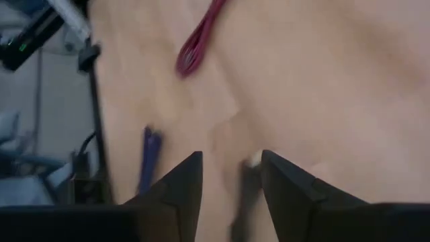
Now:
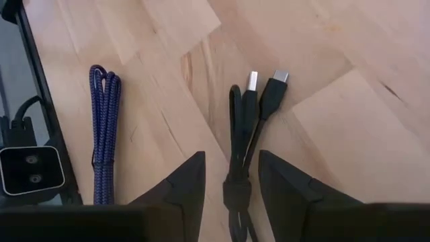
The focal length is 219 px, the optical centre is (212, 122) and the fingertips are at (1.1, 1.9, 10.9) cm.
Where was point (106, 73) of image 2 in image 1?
[151, 134]
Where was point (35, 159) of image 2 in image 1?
[89, 188]
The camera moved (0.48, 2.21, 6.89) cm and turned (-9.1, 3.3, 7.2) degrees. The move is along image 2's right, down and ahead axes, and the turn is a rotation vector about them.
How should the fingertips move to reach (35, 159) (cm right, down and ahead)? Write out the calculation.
In image 1: (89, 188)
Lens distortion: small
Without the rotation = (89, 188) rotated by (9.1, -3.3, -7.2) degrees = (84, 168)
Shift in x = 84 − 35 = 49 px
Pixels from centre = 84 − 212 = -128 px
Depth = (focal length × move right − pixels from centre × move ahead) ÷ shift = (219 × 0.48 − (-128) × 6.89) ÷ 49 = (105.12 − (-881.92)) ÷ 49 = 987.04 ÷ 49 = 20.1 cm
Right of the camera ≈ -16.4 cm
Down from the camera ≈ 3.5 cm
Offset = (right, down, depth) − fingertips = (-16.4, 3.5, 20.1) − (1.1, 1.9, 10.9) = (-17.5, 1.6, 9.2) cm
Between the fingers? no
